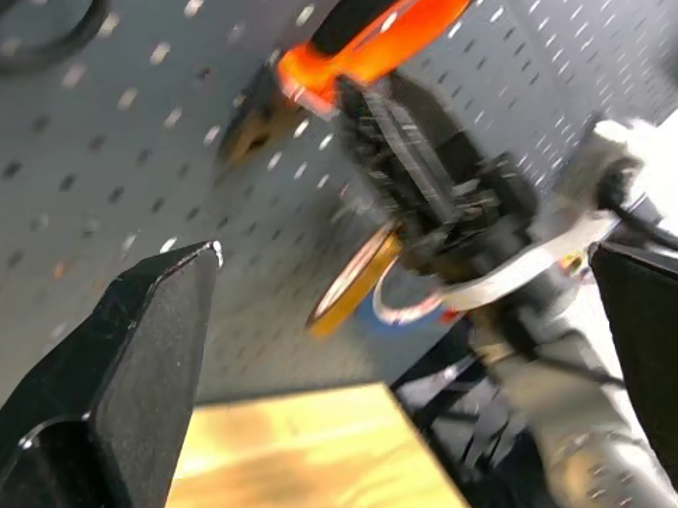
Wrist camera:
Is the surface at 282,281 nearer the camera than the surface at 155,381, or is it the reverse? The surface at 155,381
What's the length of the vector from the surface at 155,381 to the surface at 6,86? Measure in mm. 170 millimeters
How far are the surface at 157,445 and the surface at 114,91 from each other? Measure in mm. 185 millimeters
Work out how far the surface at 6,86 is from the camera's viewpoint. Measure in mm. 198 millimeters
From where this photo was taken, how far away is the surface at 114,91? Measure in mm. 224 millimeters
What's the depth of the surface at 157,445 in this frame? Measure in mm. 78 millimeters
